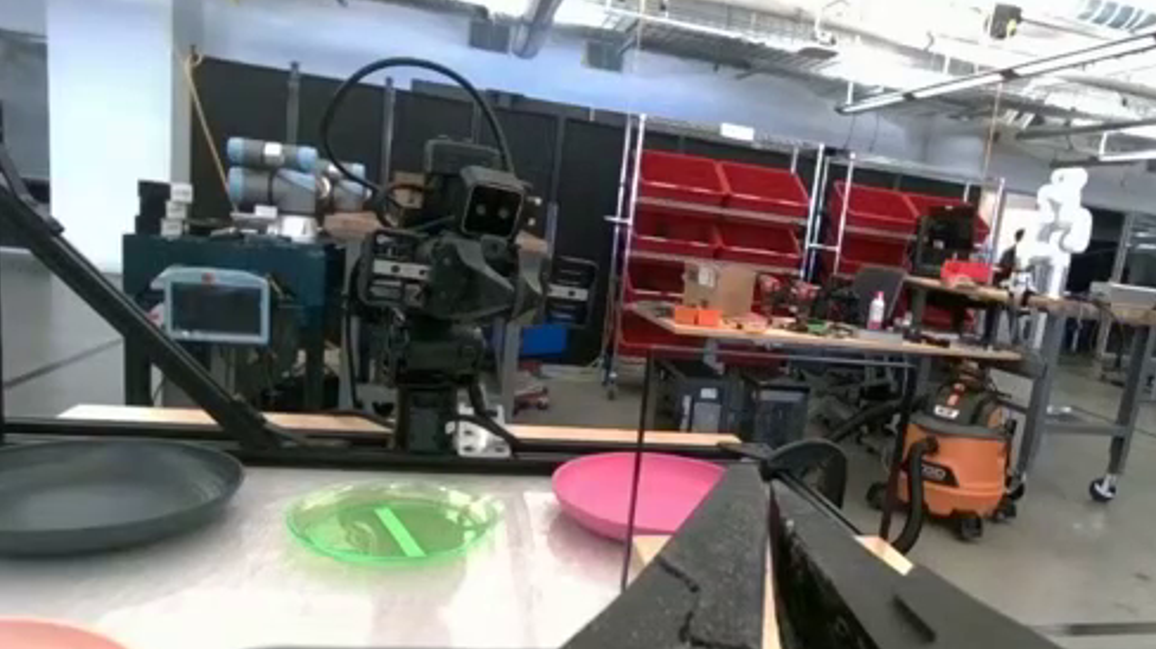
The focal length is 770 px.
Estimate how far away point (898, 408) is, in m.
3.249
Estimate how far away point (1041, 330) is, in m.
3.639
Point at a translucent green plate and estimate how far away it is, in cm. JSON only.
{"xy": [377, 522], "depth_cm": 58.1}
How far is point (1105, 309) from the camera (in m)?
3.382
